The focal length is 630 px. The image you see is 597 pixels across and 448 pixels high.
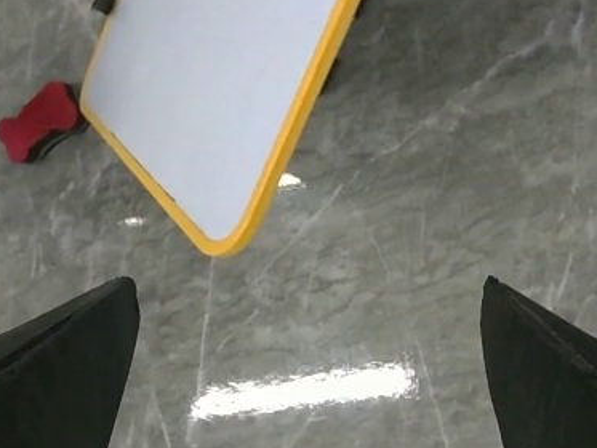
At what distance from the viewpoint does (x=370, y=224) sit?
41.6 cm

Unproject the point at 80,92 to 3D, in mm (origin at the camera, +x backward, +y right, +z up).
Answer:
(-456, -156, 95)

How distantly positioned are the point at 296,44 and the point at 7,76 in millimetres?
367

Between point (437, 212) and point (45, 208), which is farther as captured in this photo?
point (45, 208)

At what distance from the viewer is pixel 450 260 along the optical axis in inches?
15.73

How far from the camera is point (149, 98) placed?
343mm

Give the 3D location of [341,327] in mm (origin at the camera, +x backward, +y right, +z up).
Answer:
(-427, 30, -70)

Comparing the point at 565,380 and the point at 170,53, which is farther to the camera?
the point at 170,53

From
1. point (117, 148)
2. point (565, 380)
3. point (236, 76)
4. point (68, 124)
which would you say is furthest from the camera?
point (68, 124)

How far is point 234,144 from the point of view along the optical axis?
25.3 centimetres

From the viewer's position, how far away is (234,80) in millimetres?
266

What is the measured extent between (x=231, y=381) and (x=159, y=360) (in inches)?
2.39

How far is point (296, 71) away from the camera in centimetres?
22.8

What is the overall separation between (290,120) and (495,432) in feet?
0.901

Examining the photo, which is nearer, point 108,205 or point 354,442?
point 354,442

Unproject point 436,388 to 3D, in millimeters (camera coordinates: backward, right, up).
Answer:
(-407, 90, -107)

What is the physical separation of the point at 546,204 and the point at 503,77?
0.270 feet

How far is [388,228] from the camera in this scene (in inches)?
16.23

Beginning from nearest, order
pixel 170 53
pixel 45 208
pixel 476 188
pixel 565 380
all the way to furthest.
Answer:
pixel 565 380 → pixel 170 53 → pixel 476 188 → pixel 45 208

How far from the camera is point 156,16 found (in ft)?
1.199

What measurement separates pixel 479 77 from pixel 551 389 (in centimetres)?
31.8

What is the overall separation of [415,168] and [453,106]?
0.046 m

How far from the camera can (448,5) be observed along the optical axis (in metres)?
0.390
